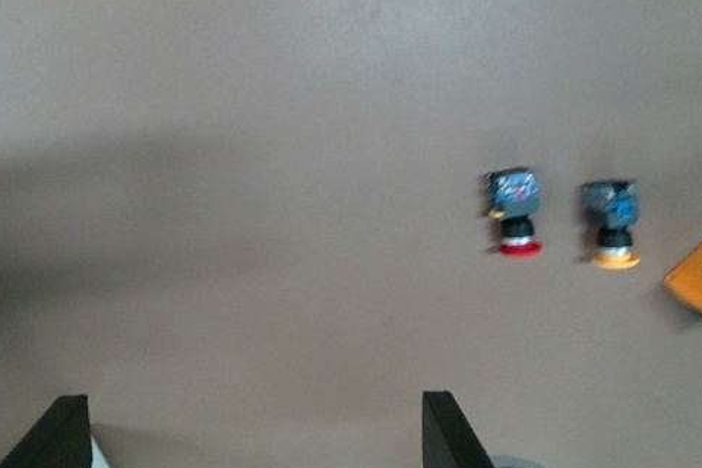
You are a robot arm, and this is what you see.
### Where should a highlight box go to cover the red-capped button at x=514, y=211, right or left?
right

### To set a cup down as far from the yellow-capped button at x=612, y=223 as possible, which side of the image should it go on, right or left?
left

